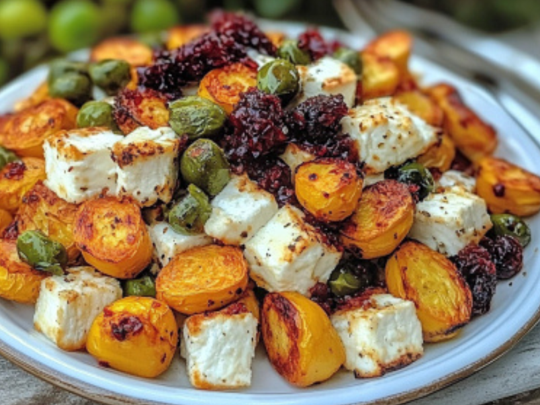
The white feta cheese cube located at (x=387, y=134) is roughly 0.03 m across.
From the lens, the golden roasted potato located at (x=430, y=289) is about 0.44 m away.
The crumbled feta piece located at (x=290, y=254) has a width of 0.03 m.
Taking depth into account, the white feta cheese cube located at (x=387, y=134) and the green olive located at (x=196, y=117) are 0.08 m apart.
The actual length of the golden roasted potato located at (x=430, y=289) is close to 0.04 m.
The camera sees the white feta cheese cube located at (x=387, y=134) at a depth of 0.47 m.
